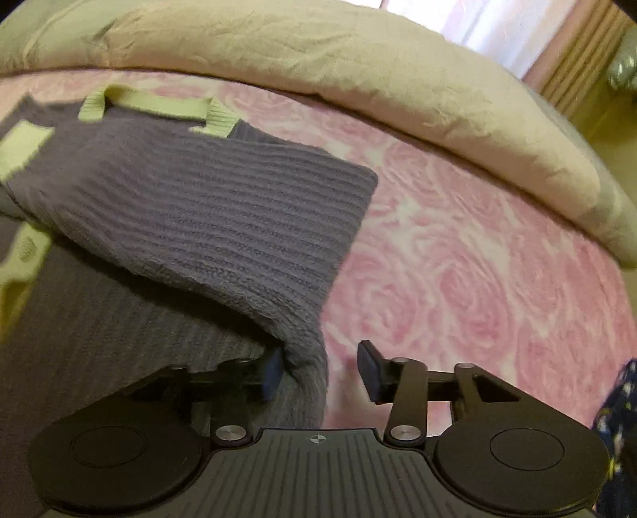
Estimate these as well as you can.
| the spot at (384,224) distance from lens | 8.7 inches |
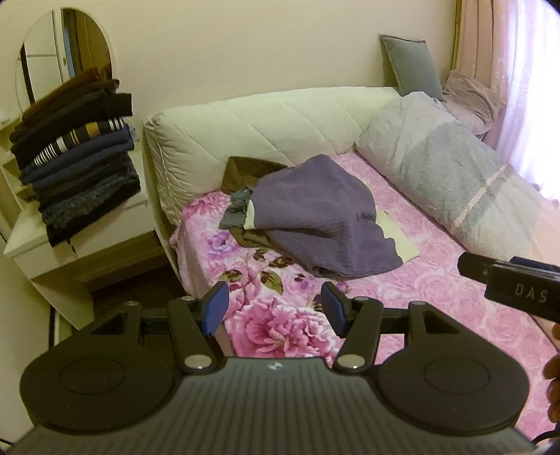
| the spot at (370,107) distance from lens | 42.4 inches |
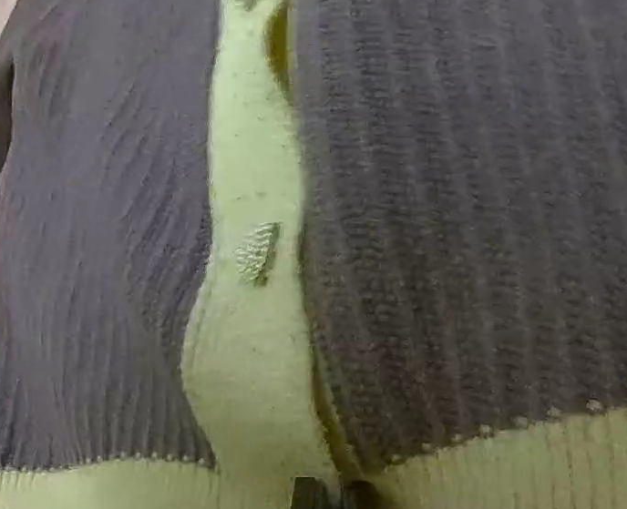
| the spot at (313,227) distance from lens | 6.4 inches |
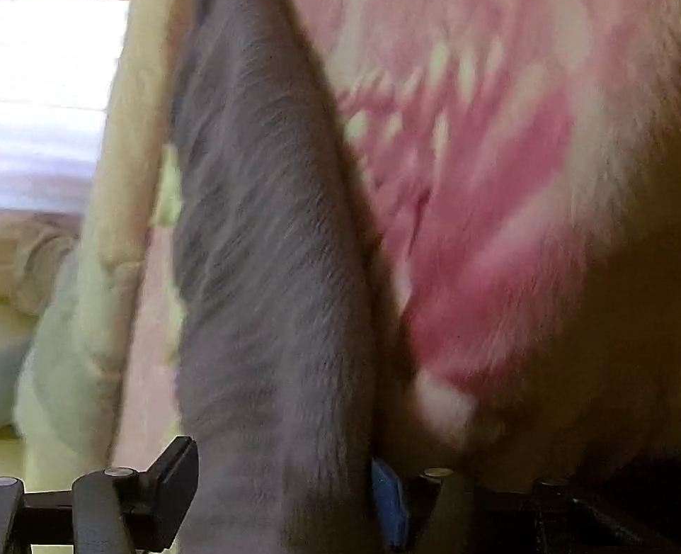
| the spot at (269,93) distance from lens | 10.6 inches |
